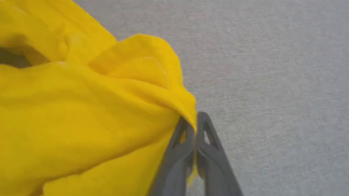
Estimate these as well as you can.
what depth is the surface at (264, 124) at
That's 0.188 m.
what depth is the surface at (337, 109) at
That's 0.203 m.
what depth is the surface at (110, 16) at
That's 0.213 m.
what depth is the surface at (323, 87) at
That's 0.211 m.
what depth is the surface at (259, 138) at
That's 0.183 m.
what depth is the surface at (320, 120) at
That's 0.197 m.
